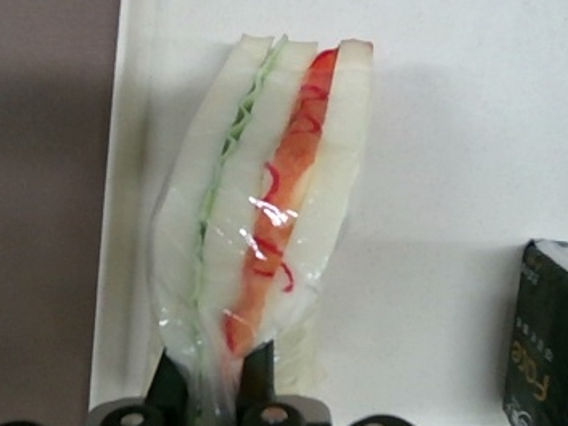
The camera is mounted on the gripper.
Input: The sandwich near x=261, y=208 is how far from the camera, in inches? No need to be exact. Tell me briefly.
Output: The sandwich near x=261, y=208 sits 6 in from the camera.
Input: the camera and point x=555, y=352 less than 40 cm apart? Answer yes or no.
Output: Yes
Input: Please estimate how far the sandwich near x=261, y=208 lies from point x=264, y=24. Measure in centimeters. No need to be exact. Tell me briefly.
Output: The 3D distance between the sandwich near x=261, y=208 and point x=264, y=24 comes to 11 cm.
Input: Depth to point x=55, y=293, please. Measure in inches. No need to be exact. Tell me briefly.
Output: From the viewpoint of this photo, point x=55, y=293 is 10 in away.
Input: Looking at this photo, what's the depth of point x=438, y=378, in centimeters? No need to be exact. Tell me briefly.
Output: The depth of point x=438, y=378 is 26 cm.
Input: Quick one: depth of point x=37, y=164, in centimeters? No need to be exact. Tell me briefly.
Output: The distance between the lens and point x=37, y=164 is 25 cm.
